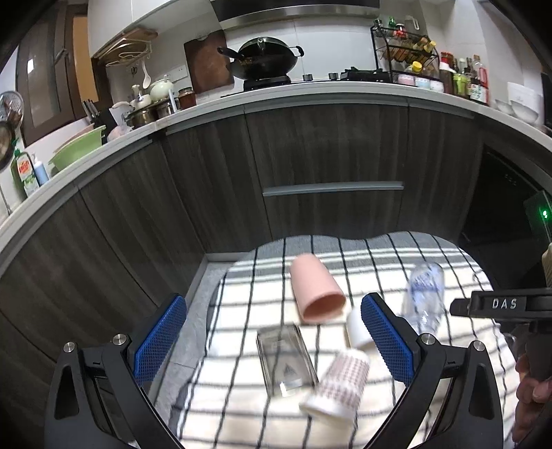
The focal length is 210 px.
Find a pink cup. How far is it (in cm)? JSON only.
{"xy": [313, 279], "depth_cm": 31.6}
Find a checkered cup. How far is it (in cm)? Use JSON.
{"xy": [334, 401], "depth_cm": 17.0}
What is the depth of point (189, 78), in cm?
99.2
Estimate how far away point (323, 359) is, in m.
0.27
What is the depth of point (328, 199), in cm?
83.4
